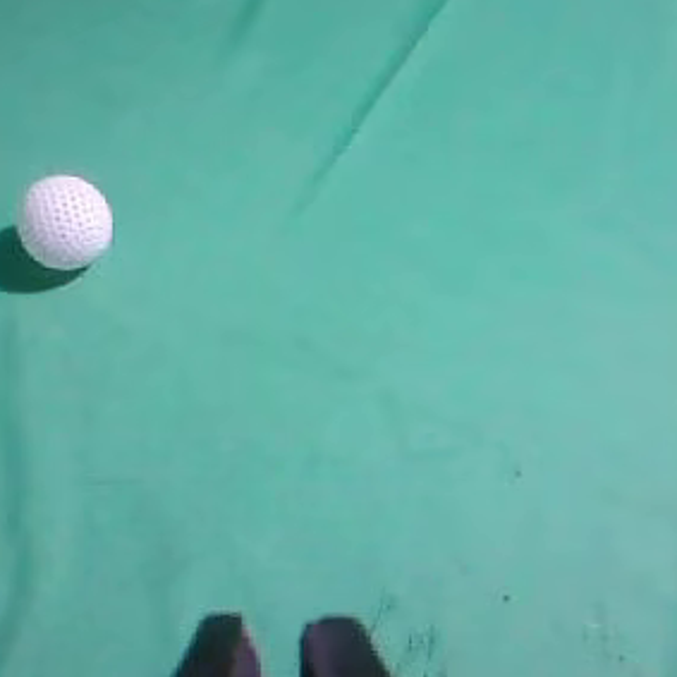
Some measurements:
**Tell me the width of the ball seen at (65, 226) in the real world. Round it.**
4 centimetres.

